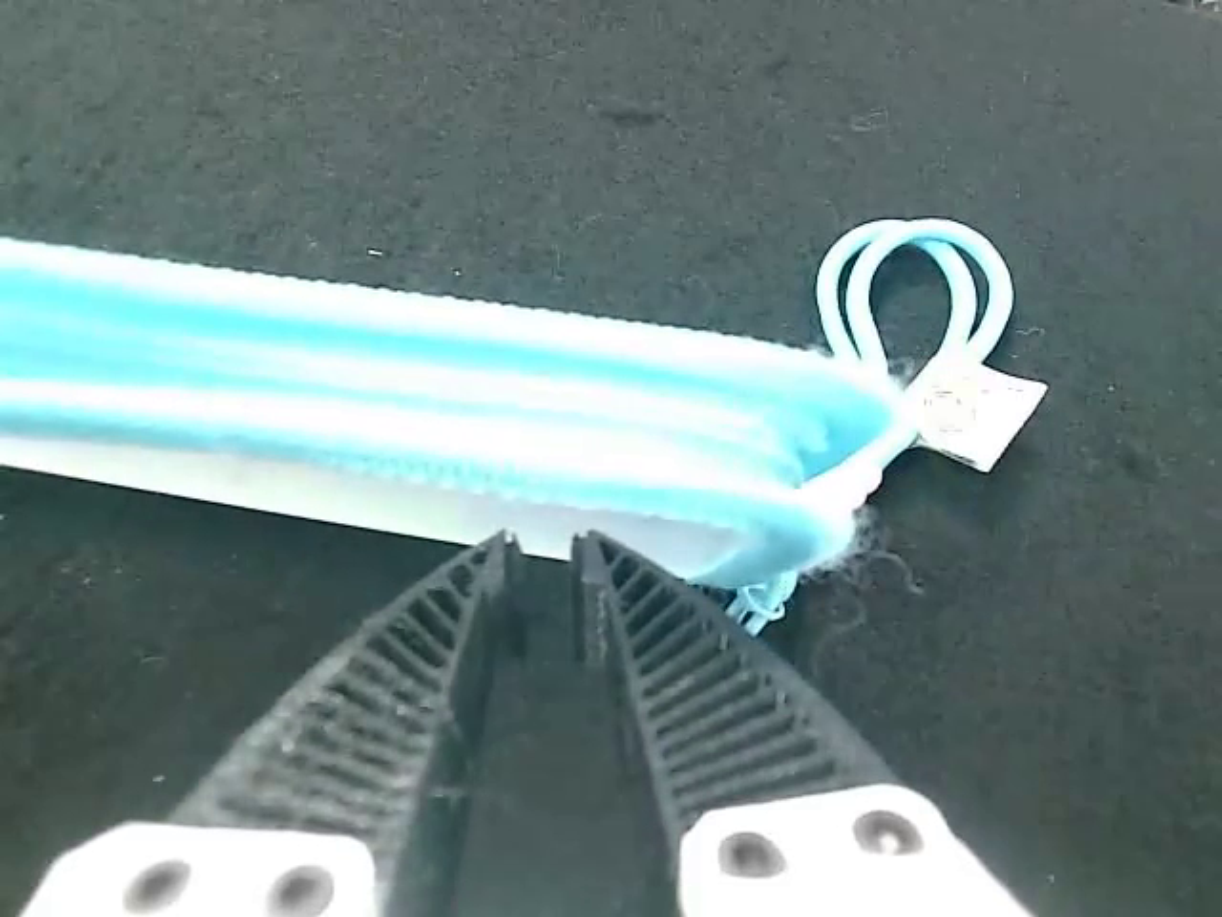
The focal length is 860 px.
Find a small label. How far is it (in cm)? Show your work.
Pixel: (974, 409)
Edges: (912, 385), (1017, 429)
Apparent size = sqrt((1017 - 912)**2 + (429 - 385)**2) = 114 px
Real size ~ 2.8 cm
Depth = focal length * real size / apparent size = 860 * 2.8 / 114 = 21.1 cm
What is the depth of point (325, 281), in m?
0.238
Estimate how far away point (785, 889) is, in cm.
7.5
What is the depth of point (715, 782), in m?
0.091
